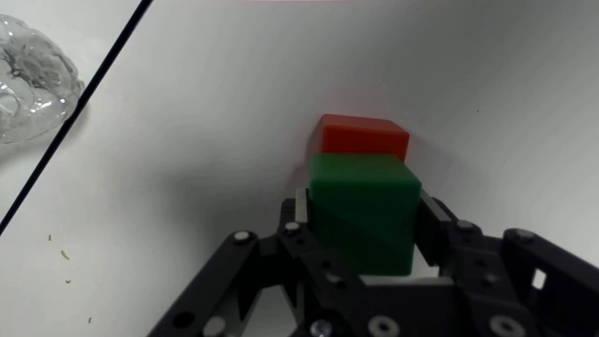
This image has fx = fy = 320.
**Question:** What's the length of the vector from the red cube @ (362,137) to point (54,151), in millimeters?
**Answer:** Just about 240 mm.

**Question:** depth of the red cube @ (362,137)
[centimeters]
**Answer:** Around 19.0 cm.

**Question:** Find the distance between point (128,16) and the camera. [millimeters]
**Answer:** Approximately 220 mm.

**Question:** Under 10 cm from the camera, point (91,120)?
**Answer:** nope

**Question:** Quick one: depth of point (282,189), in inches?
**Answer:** I'd say 9.9 in.

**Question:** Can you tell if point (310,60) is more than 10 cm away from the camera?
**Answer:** yep

